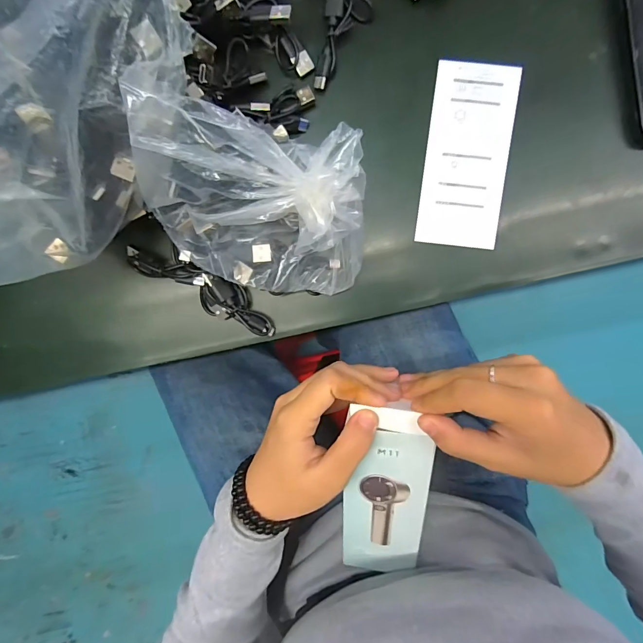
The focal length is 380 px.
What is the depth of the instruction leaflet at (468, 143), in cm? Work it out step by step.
Edge pixels: (480, 63), (455, 246)
Real span ~ 12.7 cm
Span in the image = sqrt((480 - 455)**2 + (246 - 63)**2) = 185 px
Distance from the camera = focal length * real span / span in the image = 380 * 12.7 / 185 = 26.1 cm
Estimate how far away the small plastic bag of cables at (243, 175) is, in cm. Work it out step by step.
Edge pixels: (137, 181), (366, 181)
Real span ~ 13.4 cm
Span in the image = 366 - 137 = 229 px
Distance from the camera = focal length * real span / span in the image = 380 * 13.4 / 229 = 22.2 cm
